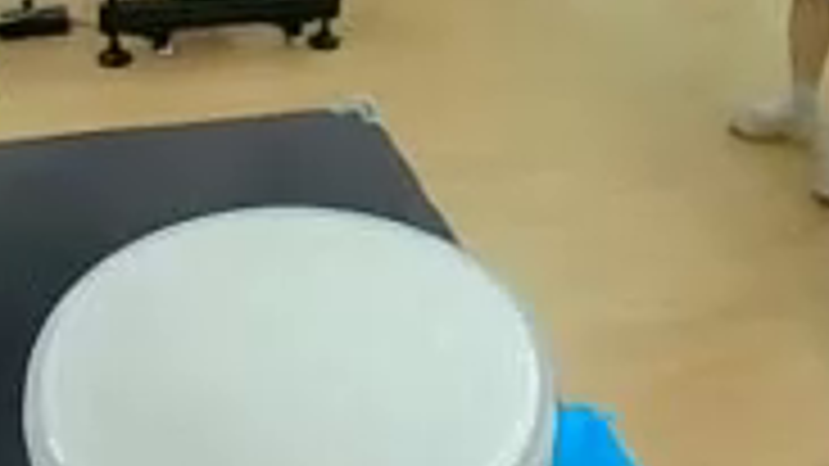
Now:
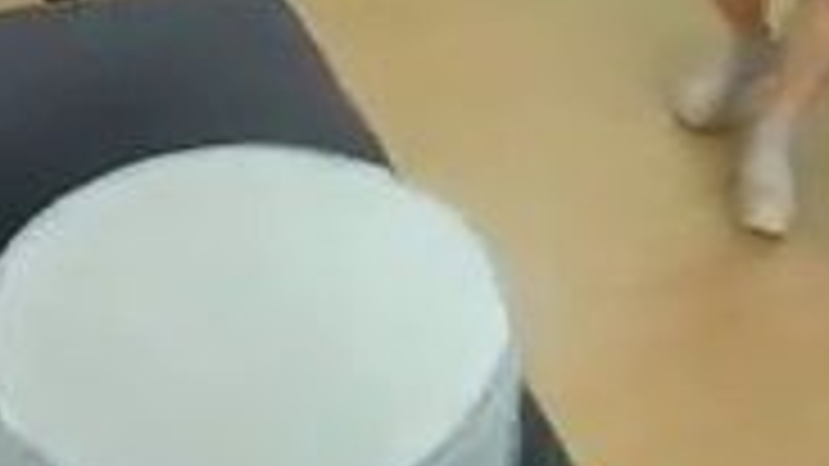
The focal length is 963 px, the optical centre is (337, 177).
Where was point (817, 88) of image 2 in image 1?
[792, 168]
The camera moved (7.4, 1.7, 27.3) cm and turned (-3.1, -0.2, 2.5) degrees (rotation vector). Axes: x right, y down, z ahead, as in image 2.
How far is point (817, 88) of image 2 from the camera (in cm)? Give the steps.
In image 1: (792, 168)
Lens distortion: too large to triangulate
Depth ~ 152.6 cm
